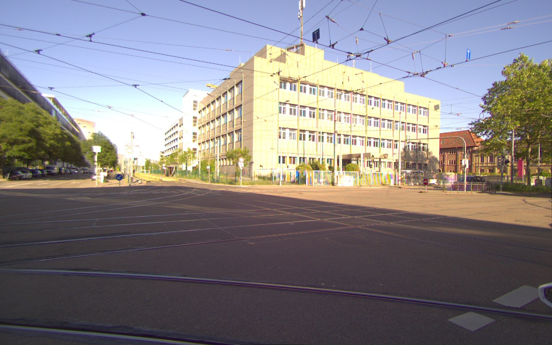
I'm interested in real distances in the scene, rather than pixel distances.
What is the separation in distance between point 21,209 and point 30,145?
3325cm

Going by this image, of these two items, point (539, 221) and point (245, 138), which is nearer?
point (539, 221)

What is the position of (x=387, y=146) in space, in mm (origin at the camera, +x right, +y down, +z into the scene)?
(27428, -6673, 70730)

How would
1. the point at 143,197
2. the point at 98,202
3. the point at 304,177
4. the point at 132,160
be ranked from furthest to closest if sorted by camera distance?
the point at 304,177, the point at 132,160, the point at 143,197, the point at 98,202

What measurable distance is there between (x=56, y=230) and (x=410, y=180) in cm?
4782

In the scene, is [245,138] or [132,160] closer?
[132,160]

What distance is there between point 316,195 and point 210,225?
13.1 metres

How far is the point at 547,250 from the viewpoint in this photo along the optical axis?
6.02 meters

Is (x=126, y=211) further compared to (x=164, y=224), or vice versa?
(x=126, y=211)

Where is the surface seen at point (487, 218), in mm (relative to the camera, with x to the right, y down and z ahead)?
(7725, 1539, 10445)

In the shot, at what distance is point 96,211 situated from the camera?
11.8 m

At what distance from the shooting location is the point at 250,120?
5150 centimetres

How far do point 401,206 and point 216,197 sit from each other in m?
11.4

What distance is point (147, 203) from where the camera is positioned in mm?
14462

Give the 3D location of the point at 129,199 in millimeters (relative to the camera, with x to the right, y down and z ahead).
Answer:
(-9020, 1467, 17136)

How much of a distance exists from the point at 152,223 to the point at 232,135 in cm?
5153

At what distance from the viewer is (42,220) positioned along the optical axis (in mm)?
9477

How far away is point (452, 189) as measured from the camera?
29.2m

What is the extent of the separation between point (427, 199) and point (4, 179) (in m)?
53.3

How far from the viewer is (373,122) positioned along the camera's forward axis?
67.4 metres

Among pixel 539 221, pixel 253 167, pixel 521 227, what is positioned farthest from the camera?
pixel 253 167

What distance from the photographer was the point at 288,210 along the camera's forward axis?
39.5 feet

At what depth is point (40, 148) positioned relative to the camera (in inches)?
1618
